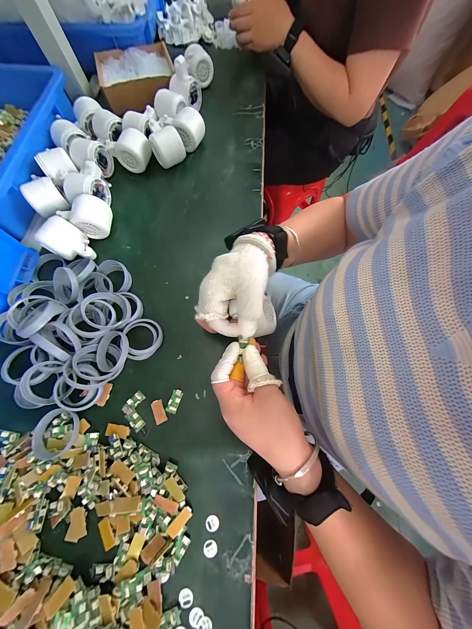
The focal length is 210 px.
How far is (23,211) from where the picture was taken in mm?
373

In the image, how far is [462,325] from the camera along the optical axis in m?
0.15

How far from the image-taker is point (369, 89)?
0.50m

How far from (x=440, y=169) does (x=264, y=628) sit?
97.1cm

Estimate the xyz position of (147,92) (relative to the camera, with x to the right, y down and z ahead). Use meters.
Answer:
(-0.206, -0.519, 0.479)

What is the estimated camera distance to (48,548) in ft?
0.86

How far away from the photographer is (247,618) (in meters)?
0.24

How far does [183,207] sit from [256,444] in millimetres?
423

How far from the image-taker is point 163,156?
414mm

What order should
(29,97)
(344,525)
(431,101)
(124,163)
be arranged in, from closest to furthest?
(344,525), (124,163), (29,97), (431,101)

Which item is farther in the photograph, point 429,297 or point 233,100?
point 233,100

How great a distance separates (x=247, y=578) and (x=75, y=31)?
1051mm

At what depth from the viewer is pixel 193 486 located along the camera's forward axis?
27.5 cm

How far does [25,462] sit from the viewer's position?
275 millimetres

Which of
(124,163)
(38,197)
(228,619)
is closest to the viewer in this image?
(228,619)

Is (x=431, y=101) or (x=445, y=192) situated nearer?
(x=445, y=192)

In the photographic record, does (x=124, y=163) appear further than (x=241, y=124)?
No

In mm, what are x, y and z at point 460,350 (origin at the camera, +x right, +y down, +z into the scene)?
(163, 26, 149)

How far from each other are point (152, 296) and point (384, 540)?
417 mm

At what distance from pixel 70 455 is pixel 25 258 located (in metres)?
0.33

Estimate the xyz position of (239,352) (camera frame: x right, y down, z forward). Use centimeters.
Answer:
(0.5, 4.5, 24.3)

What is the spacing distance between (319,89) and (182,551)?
914mm

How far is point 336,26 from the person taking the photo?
0.49m
